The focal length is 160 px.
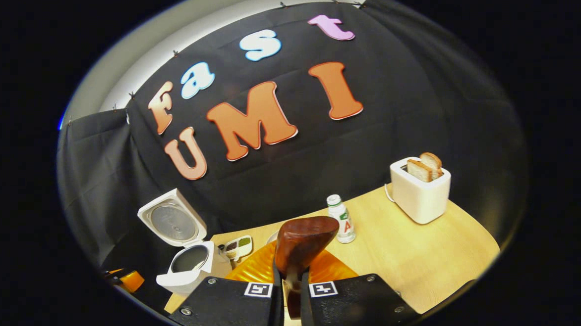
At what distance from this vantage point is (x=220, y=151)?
74.8cm

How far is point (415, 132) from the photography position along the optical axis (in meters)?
0.61

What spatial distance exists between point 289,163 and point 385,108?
55.3cm

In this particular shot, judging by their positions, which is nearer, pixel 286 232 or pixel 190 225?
pixel 286 232

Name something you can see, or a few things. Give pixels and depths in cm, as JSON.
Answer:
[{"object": "toaster", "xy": [419, 191], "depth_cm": 31.9}, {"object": "wooden spoon", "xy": [300, 245], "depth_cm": 7.1}, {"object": "rice cooker", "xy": [186, 265], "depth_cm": 40.8}, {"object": "bottle", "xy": [344, 225], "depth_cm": 40.4}]

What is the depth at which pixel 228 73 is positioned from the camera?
62.3 cm

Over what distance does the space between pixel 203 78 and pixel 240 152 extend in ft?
1.65

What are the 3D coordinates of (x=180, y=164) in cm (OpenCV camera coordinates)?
(-65.7, 0.6, 79.3)

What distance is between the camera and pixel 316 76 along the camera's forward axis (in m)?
0.61

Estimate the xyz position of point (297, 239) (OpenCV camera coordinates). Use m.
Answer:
(0.004, 0.042, 0.070)

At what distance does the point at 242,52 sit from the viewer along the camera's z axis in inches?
23.15

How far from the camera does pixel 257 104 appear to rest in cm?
66.7

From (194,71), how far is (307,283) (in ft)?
3.30

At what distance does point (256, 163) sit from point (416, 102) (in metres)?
0.90

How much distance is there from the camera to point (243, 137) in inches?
28.28

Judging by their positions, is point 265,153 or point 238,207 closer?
point 265,153

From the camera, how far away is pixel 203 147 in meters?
0.75

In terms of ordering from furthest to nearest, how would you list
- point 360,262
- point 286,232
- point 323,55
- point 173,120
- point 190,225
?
point 173,120 → point 323,55 → point 190,225 → point 360,262 → point 286,232
